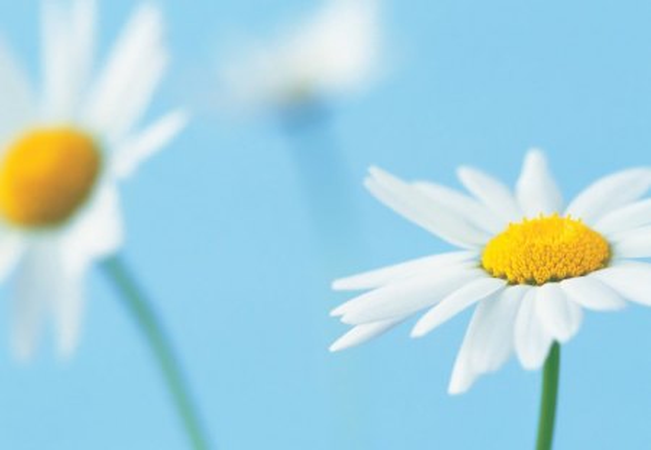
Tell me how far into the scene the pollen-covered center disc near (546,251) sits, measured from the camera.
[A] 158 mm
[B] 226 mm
[B] 226 mm
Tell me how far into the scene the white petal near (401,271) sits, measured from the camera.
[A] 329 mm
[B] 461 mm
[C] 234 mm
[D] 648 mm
[C] 234 mm
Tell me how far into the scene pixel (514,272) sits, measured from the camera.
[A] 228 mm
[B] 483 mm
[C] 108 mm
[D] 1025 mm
[A] 228 mm
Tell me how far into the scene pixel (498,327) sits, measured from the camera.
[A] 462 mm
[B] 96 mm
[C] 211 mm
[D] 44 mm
[C] 211 mm
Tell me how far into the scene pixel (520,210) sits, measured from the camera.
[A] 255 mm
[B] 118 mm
[A] 255 mm
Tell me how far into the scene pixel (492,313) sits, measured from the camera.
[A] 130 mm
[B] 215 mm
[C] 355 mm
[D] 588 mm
[B] 215 mm
